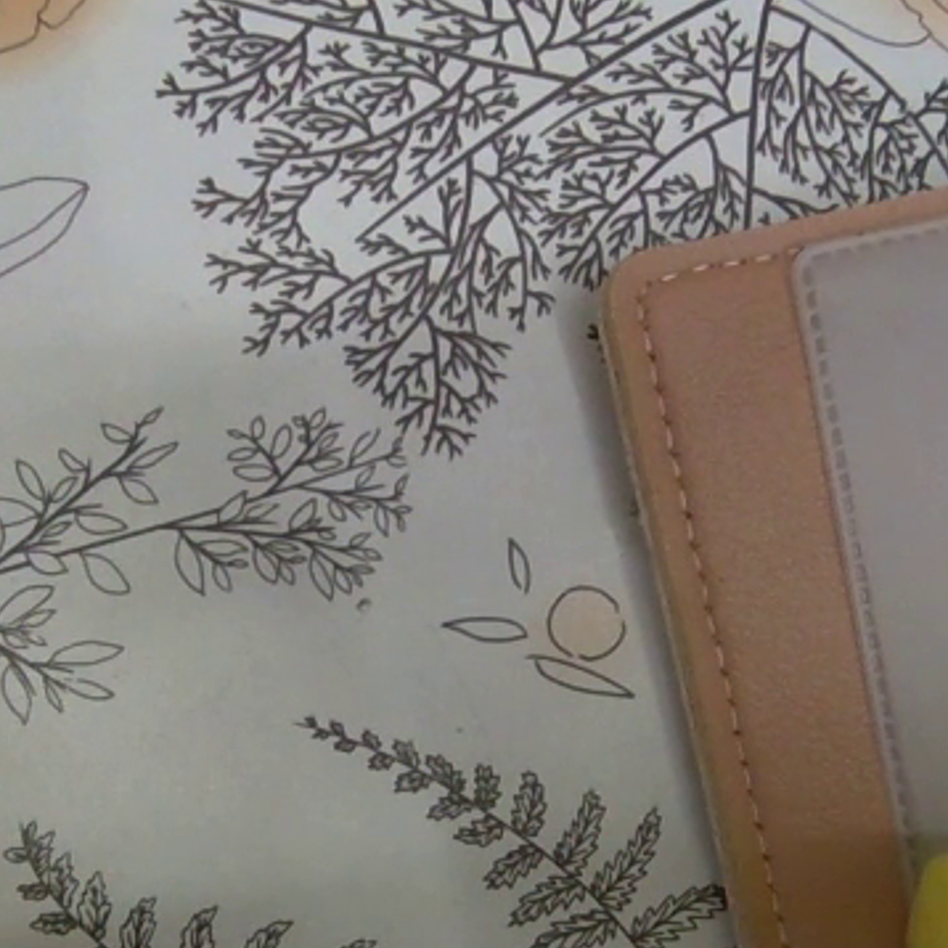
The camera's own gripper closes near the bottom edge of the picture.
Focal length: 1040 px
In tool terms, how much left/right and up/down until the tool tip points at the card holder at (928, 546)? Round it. 2 inches right and 1 inch up
